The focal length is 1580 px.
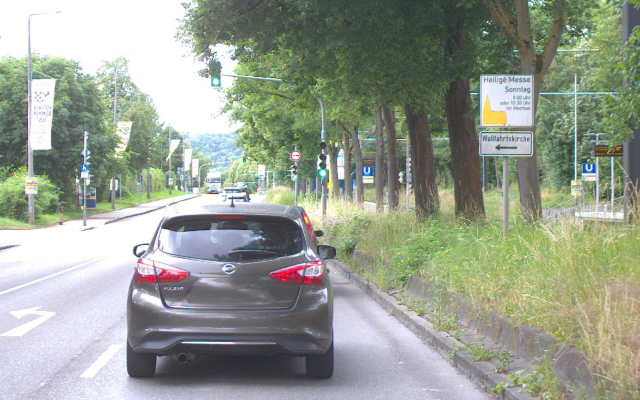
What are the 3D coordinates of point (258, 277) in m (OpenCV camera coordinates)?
(-0.49, 0.62, 12.66)

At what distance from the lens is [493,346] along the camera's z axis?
588 inches

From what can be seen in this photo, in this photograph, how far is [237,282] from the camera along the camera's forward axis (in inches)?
496

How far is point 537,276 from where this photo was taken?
14.6 metres

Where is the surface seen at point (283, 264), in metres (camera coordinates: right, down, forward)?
(-0.30, 0.51, 12.79)

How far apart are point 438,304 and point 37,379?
7.13 metres

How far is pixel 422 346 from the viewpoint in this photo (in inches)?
671

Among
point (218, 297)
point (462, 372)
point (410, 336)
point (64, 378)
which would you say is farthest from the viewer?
point (410, 336)

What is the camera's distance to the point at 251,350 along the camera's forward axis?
40.9 ft

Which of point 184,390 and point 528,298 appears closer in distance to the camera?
point 184,390

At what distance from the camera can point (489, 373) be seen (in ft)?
43.3

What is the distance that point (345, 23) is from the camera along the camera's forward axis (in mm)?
34975

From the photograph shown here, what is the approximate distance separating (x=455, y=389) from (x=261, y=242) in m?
2.01

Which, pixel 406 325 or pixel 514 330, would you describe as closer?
pixel 514 330

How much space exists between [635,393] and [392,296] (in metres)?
15.1

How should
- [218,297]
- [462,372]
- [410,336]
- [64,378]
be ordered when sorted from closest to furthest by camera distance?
[218,297]
[64,378]
[462,372]
[410,336]

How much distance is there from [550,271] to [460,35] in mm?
15930

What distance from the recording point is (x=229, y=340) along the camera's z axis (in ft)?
41.0

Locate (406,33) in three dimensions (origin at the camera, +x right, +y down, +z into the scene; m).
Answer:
(1.86, -3.58, 34.37)

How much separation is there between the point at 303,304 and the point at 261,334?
1.42 ft

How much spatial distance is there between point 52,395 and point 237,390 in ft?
4.95

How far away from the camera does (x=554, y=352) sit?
12426mm

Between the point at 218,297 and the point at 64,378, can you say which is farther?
the point at 64,378
